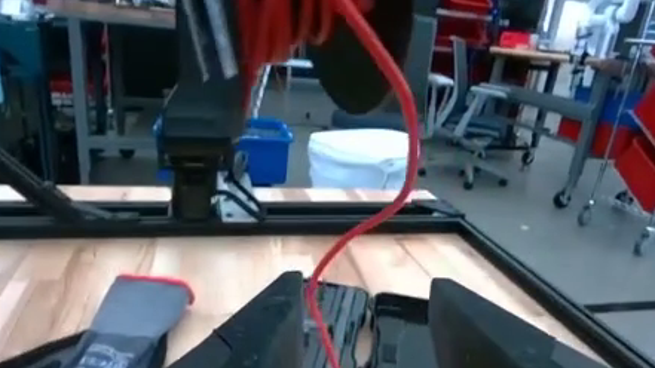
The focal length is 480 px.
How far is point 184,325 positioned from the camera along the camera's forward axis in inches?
16.49

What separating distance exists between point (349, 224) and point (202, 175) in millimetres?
202

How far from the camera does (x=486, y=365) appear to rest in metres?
0.075

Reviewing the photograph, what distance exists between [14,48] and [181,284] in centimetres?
206.8

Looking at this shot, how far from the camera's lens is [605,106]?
3119 mm

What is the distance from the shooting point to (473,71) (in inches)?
154.66

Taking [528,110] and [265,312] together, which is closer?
[265,312]

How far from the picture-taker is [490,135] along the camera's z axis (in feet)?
11.998

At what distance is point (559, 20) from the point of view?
451.8 cm

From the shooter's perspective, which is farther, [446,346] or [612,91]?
[612,91]

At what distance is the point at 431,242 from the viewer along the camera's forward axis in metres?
0.650

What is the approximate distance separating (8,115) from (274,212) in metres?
2.071

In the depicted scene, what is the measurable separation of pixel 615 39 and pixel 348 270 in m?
3.236

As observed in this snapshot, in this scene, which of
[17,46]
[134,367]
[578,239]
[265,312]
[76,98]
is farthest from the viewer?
[578,239]

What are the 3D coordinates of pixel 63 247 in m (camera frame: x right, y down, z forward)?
(-0.295, 0.071, 0.531)

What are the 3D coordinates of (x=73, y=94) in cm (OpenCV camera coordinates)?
(-117.2, -41.3, 223.6)

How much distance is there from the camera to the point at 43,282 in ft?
1.511

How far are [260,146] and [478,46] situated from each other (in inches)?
100.70

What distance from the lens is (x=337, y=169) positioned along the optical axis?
1.739m

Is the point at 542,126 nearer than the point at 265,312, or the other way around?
the point at 265,312

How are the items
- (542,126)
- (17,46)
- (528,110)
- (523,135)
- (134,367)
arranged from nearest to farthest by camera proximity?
(134,367)
(17,46)
(542,126)
(528,110)
(523,135)

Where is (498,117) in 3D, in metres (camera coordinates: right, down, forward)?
(1.295, -0.497, 3.692)

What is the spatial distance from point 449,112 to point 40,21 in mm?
2534
